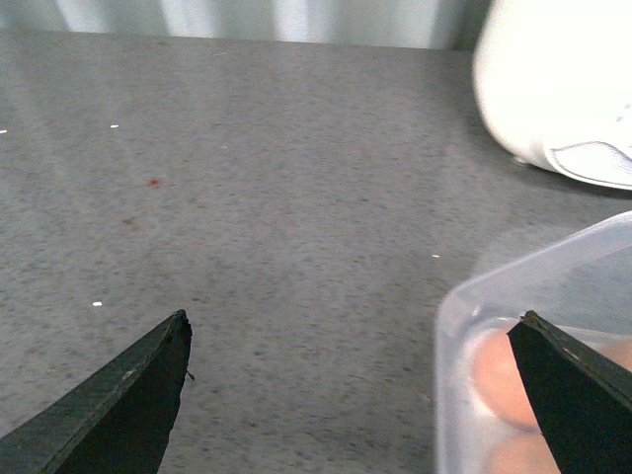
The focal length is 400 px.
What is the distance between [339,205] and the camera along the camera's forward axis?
0.980 feet

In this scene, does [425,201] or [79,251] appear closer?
[79,251]

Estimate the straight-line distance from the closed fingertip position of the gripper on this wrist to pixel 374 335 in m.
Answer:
0.130

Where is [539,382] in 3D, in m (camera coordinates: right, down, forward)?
(0.051, 0.032, 0.089)

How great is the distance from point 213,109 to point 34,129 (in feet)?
0.558

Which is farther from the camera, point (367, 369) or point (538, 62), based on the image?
point (538, 62)

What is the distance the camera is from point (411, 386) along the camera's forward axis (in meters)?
0.204

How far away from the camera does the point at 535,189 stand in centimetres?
31.1

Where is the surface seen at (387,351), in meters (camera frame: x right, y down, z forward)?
(0.040, 0.060, 0.218)

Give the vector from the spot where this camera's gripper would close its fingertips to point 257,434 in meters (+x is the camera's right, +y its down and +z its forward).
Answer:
(-0.037, 0.071, 0.088)

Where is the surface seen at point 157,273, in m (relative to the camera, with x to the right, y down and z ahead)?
(-0.103, 0.019, 0.256)

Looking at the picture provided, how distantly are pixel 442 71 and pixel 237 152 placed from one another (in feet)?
0.874

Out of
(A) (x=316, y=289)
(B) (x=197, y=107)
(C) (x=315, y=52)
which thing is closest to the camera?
(A) (x=316, y=289)

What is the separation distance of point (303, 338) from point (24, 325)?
0.166 meters

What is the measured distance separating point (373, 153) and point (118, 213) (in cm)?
21.3

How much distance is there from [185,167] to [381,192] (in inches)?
6.50

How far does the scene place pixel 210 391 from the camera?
0.204 metres

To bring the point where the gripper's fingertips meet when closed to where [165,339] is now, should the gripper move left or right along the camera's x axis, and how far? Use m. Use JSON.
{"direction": "left", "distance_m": 0.041}

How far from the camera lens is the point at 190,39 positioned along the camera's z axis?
1.688 feet

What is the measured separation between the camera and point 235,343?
223mm

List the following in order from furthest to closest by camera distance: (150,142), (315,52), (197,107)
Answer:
1. (315,52)
2. (197,107)
3. (150,142)

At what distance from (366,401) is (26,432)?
0.164m

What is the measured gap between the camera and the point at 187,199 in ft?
1.000

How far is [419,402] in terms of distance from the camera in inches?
7.84

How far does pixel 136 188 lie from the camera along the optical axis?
314 mm

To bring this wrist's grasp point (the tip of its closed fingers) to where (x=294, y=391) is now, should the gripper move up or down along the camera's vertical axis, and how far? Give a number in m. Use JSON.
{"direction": "down", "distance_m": 0.055}

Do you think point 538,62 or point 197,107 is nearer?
point 538,62
